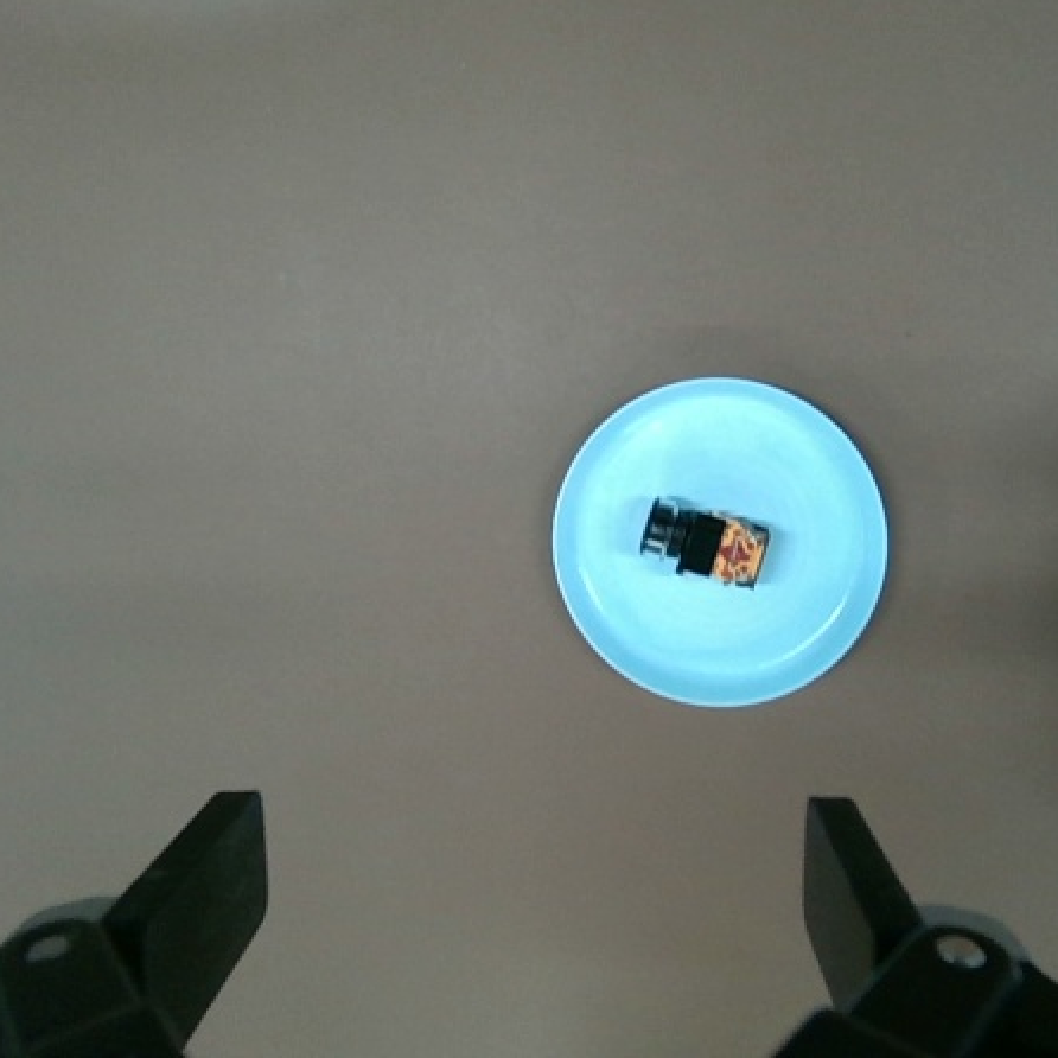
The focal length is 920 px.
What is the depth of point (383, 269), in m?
0.547
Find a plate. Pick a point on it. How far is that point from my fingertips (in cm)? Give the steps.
Where the fingertips would meet: at (535, 846), depth ≈ 16.4 cm
Plate: at (736, 447), depth ≈ 51.7 cm
Ahead = object depth − fingertip depth = 51.7 − 16.4 = 35.3 cm
Right of the fingertips ≈ 9.1 cm
Down from the fingertips ≈ -9.1 cm
Total distance = √(ahead² + right² + down²) = √(35.3² + 9.1² + (-9.1)²) = 37.6 cm
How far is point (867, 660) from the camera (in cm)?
52.5
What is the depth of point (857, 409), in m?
0.509
